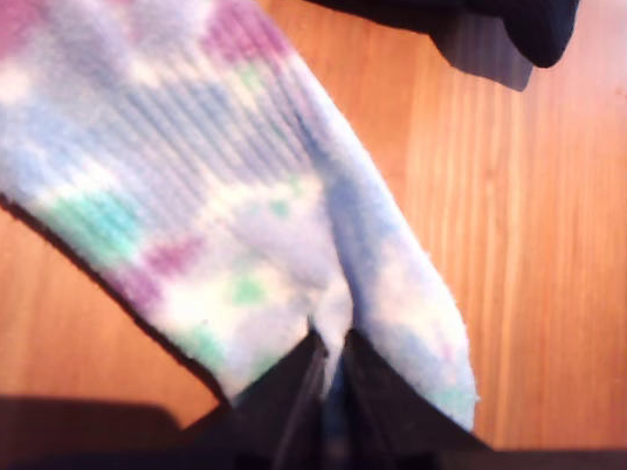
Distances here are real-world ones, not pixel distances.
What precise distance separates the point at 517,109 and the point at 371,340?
0.088m

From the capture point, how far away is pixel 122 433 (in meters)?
0.116

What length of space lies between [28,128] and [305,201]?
2.37 inches

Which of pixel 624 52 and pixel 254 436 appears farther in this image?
pixel 624 52

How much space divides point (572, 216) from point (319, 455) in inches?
4.21

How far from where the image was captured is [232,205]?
0.400ft

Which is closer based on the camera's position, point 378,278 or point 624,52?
point 378,278

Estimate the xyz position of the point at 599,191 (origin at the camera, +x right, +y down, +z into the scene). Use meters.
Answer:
(0.091, -0.014, 0.169)

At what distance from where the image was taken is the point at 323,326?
4.80 inches

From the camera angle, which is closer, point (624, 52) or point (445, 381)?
point (445, 381)

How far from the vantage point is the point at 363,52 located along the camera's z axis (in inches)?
5.70

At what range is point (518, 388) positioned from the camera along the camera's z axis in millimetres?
151

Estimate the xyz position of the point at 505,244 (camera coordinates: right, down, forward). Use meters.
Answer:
(0.056, 0.003, 0.154)

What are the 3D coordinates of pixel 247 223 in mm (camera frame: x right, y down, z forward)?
(-15, -3, 122)

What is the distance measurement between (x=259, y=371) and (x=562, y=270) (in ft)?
0.325

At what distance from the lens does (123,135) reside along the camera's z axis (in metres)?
0.115

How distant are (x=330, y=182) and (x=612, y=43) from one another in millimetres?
119

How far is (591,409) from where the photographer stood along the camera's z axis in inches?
6.22

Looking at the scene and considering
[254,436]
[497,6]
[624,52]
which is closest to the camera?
[254,436]

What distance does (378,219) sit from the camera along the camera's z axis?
125 millimetres

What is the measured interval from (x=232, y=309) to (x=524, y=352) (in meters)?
0.088

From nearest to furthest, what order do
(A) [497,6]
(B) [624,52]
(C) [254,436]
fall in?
1. (C) [254,436]
2. (A) [497,6]
3. (B) [624,52]

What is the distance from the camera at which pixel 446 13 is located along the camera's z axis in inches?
6.12
